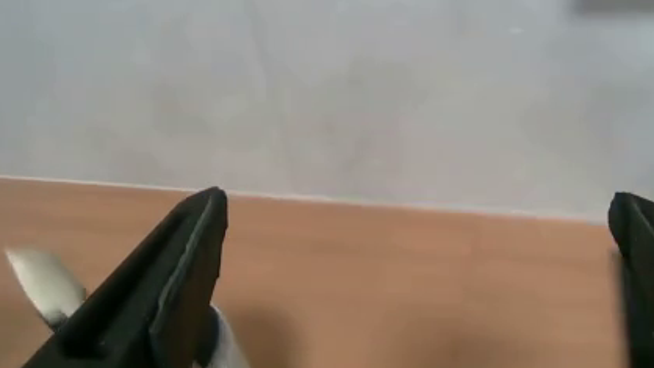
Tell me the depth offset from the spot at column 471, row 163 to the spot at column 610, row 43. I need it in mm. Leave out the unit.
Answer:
-158
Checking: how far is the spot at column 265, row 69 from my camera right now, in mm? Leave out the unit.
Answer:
782
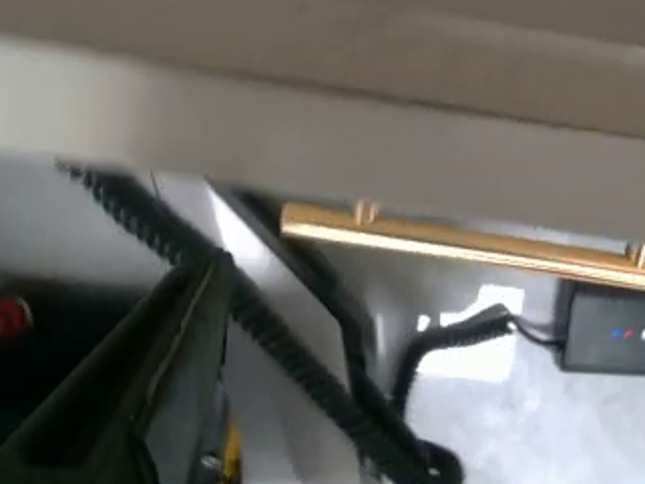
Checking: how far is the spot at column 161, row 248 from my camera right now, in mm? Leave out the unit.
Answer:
463
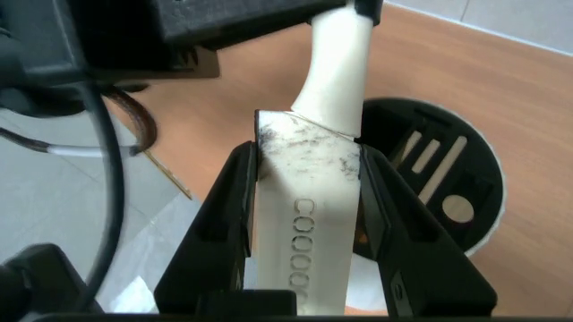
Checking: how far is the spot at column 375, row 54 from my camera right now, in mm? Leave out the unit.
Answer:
594
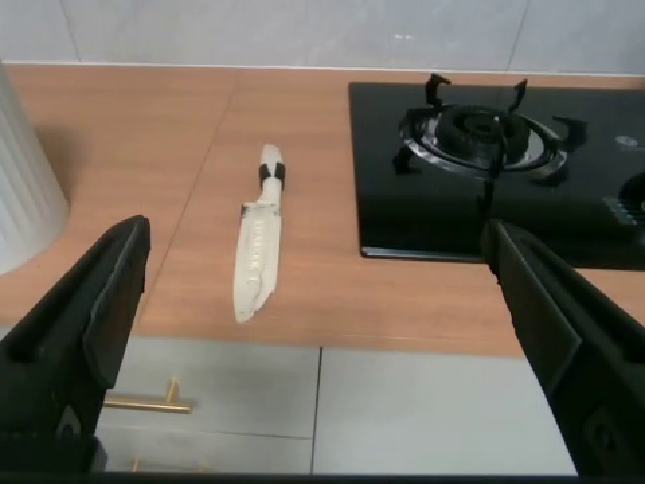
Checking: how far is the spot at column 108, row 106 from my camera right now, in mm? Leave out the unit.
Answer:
589
